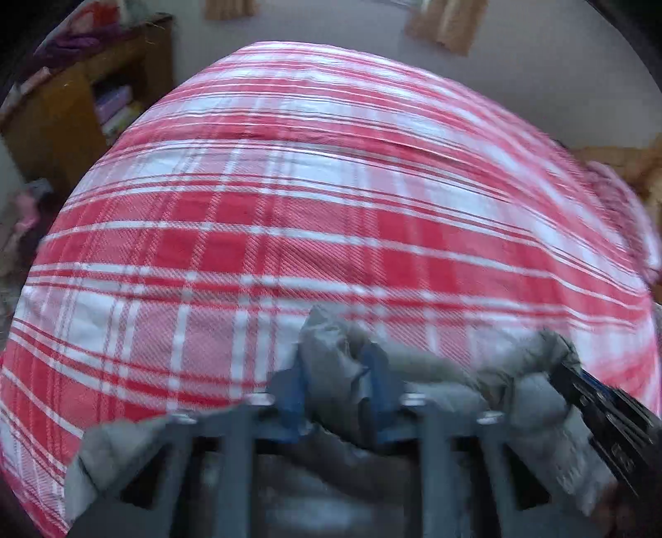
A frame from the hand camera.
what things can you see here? plaid bedding, a puffy grey garment, gripper jaws, wooden furniture, bits of curtain
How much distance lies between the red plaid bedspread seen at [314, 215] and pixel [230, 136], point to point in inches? 5.5 in
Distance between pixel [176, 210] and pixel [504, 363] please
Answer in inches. 10.5 in
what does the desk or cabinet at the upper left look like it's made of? wood
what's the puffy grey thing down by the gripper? looks like a padded jacket
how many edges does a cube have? a cube has 12 edges.
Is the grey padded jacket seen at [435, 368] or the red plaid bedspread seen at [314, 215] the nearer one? The grey padded jacket
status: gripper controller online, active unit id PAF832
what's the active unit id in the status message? the active unit id is PAF832.
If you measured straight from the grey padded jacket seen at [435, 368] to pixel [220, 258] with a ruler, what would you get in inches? 5.8 in
